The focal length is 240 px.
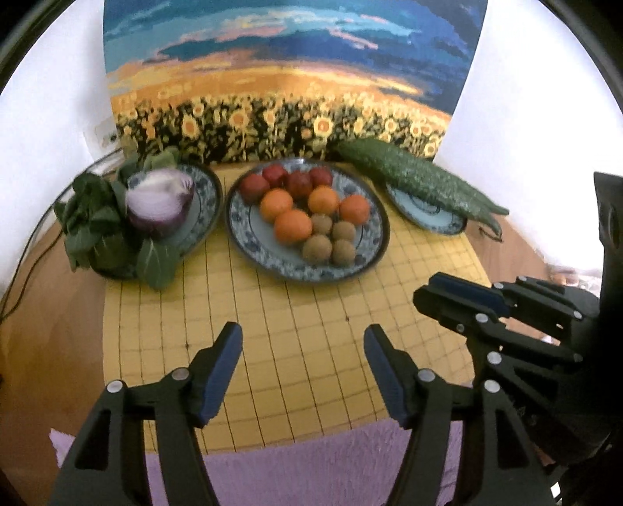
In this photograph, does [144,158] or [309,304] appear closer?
[309,304]

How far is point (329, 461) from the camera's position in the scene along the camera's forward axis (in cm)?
13.9

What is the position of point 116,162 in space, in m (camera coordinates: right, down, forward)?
(-0.269, -0.150, 0.245)

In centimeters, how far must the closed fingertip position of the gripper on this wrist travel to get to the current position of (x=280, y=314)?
7.5

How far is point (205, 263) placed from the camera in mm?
216

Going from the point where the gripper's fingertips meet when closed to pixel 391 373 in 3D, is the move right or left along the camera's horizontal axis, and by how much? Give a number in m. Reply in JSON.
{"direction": "right", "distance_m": 0.034}

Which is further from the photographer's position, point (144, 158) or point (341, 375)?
point (144, 158)

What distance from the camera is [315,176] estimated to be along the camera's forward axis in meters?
0.252

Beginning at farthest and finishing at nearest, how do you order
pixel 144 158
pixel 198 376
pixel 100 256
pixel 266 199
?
pixel 144 158, pixel 266 199, pixel 100 256, pixel 198 376

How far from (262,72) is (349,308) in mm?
274

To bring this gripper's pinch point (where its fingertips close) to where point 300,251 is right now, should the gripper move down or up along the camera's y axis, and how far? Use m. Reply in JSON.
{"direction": "up", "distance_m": 0.049}

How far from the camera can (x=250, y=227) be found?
235 mm

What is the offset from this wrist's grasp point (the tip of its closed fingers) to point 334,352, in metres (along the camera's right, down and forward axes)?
(0.028, 0.039, 0.061)

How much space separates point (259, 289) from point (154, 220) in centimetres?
11.2

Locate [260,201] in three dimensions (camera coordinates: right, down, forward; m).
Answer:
(-0.043, -0.068, 0.244)

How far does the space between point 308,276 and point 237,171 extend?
0.579ft

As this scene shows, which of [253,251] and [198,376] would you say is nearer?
[198,376]

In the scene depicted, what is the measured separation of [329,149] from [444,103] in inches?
8.19

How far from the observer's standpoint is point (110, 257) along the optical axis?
154 millimetres

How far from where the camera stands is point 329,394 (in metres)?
0.173

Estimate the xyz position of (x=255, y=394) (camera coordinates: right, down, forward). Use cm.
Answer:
(-3.6, 10.2, 16.6)

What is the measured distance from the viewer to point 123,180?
18.2cm

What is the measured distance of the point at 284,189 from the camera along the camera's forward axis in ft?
0.800

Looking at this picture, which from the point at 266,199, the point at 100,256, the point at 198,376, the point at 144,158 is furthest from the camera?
the point at 144,158

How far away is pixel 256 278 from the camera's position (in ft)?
0.709

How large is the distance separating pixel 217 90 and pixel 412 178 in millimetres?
259

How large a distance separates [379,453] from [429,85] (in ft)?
1.440
